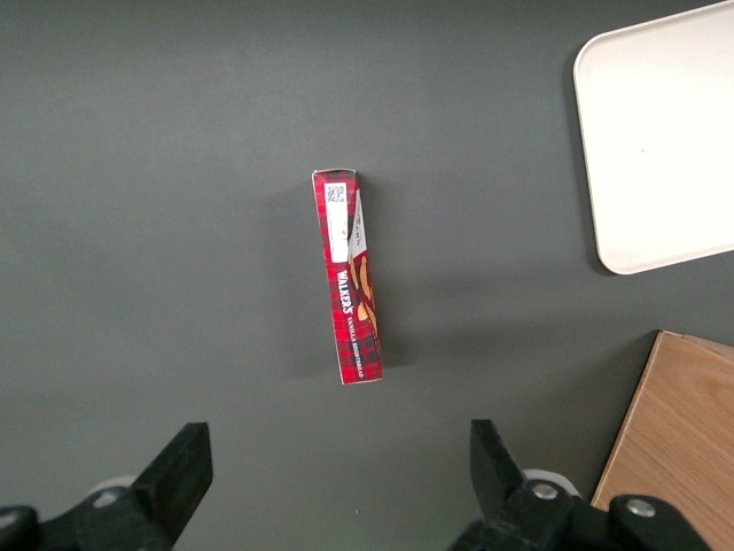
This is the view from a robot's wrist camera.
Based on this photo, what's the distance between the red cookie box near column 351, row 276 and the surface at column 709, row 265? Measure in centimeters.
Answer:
43.3
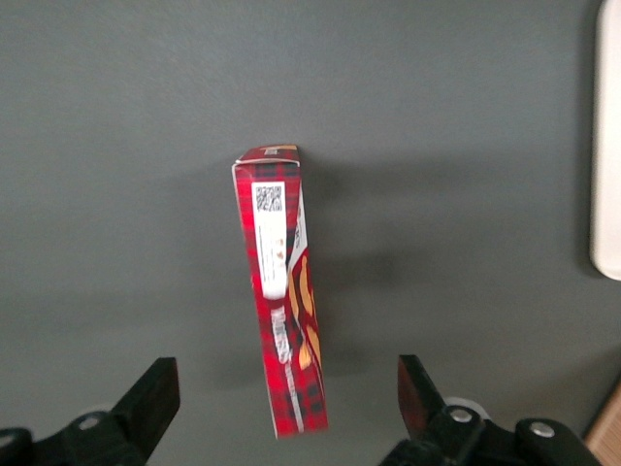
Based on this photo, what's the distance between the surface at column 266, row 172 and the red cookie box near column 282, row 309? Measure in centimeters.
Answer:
8.9
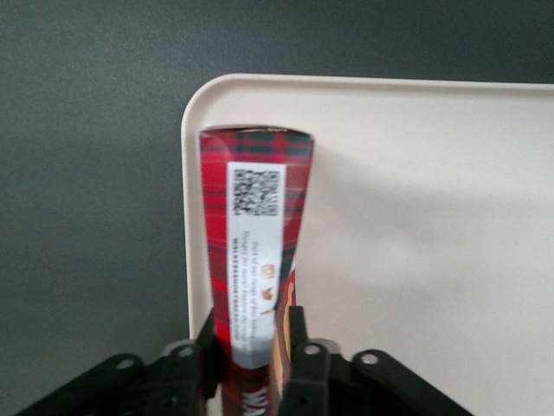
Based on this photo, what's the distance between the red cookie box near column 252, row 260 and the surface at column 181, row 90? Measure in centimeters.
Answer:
13.7
